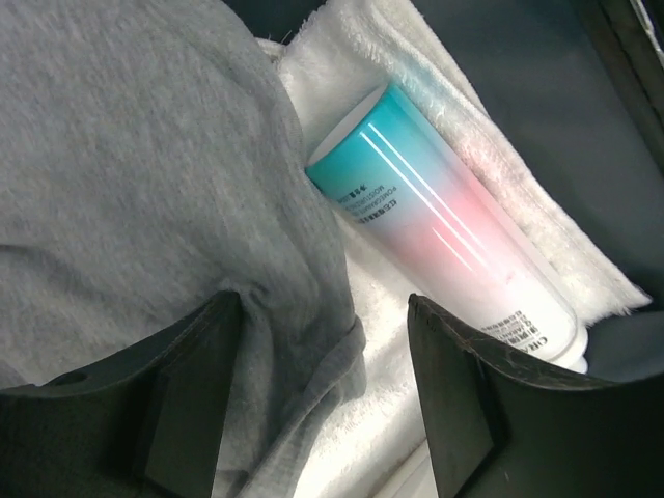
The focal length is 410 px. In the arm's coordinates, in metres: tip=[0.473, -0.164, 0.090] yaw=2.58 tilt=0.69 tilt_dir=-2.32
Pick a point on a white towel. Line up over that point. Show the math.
White towel: at (389, 353)
Spot straight below the gripper: (321, 296)
Gap right in the picture ≈ 0.033 m
Gap up in the picture ≈ -0.034 m
Picture right, in the arm's axes = (cos(yaw), sin(yaw)) = (cos(2.58), sin(2.58)) = (-0.846, 0.533)
Picture up, in the arm's axes = (-sin(yaw), cos(yaw)) = (-0.533, -0.846)
Move = gap right × picture right + gap up × picture up = 0.033 × (-0.846, 0.533) + (-0.034) × (-0.533, -0.846) = (-0.010, 0.046) m
Goal = tip + move = (0.473, -0.164) + (-0.010, 0.046) = (0.463, -0.118) m
Length of the move = √((-0.010)² + 0.046²) = 0.047 m
Lined up before the move (within 0.02 m)? 0.047 ≥ 0.02, so no
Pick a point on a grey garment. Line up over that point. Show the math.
Grey garment: at (135, 187)
Spot straight below the gripper: (321, 296)
Gap right in the picture ≈ -0.064 m
Gap up in the picture ≈ 0.041 m
Picture right, in the arm's axes = (cos(yaw), sin(yaw)) = (cos(2.58), sin(2.58)) = (-0.846, 0.533)
Picture up, in the arm's axes = (-sin(yaw), cos(yaw)) = (-0.533, -0.846)
Move = gap right × picture right + gap up × picture up = -0.064 × (-0.846, 0.533) + 0.041 × (-0.533, -0.846) = (0.032, -0.069) m
Goal = tip + move = (0.473, -0.164) + (0.032, -0.069) = (0.505, -0.233) m
Length of the move = √(0.032² + (-0.069)²) = 0.076 m
Lined up before the move (within 0.02 m)? 0.076 ≥ 0.02, so no
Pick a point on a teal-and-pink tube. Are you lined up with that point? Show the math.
Teal-and-pink tube: at (457, 229)
Spot straight below the gripper: (321, 296)
Gap right in the picture ≈ 0.046 m
Gap up in the picture ≈ 0.026 m
Picture right, in the arm's axes = (cos(yaw), sin(yaw)) = (cos(2.58), sin(2.58)) = (-0.846, 0.533)
Picture up, in the arm's axes = (-sin(yaw), cos(yaw)) = (-0.533, -0.846)
Move = gap right × picture right + gap up × picture up = 0.046 × (-0.846, 0.533) + 0.026 × (-0.533, -0.846) = (-0.053, 0.003) m
Goal = tip + move = (0.473, -0.164) + (-0.053, 0.003) = (0.420, -0.161) m
Length of the move = √((-0.053)² + 0.003²) = 0.053 m
Lined up (within 0.02 m)? 0.053 ≥ 0.02, so no
